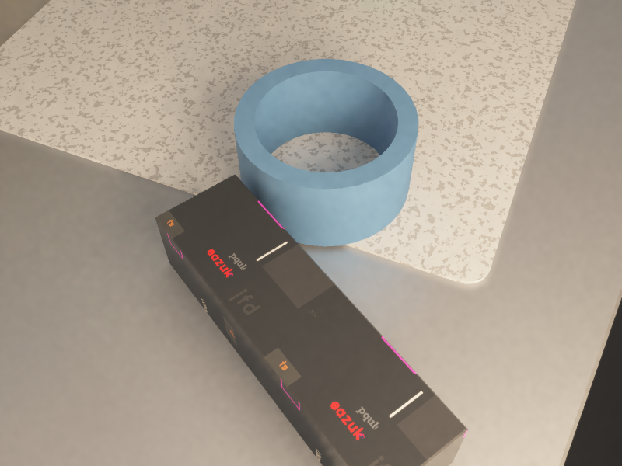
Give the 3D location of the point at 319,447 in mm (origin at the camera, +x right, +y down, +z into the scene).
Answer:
(3, 91, 287)

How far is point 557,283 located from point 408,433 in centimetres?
13.7

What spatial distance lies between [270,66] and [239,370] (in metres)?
0.221

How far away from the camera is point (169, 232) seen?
0.327 m

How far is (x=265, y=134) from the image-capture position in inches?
15.40

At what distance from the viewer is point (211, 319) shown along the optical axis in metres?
0.345

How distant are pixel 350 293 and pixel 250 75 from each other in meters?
0.179

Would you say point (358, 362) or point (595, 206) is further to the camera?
point (595, 206)

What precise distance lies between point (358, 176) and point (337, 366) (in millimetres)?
98

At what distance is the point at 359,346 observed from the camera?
290mm

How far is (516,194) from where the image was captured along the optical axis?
0.392 meters

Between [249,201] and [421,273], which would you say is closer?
[249,201]

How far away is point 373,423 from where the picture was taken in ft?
0.884

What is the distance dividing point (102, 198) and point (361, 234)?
152 mm

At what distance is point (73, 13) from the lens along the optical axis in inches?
19.49

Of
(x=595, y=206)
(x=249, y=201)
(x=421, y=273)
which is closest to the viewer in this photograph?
(x=249, y=201)

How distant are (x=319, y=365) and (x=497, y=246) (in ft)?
0.447

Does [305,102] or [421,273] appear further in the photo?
[305,102]

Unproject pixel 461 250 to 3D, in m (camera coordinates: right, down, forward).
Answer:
(0.081, 0.009, 0.366)

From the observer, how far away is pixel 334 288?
0.307 m

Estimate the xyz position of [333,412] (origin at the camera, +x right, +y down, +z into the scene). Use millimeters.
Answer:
(9, 72, 272)

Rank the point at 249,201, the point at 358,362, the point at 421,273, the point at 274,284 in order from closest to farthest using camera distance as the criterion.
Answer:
the point at 358,362 < the point at 274,284 < the point at 249,201 < the point at 421,273

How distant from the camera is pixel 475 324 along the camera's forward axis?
342 mm
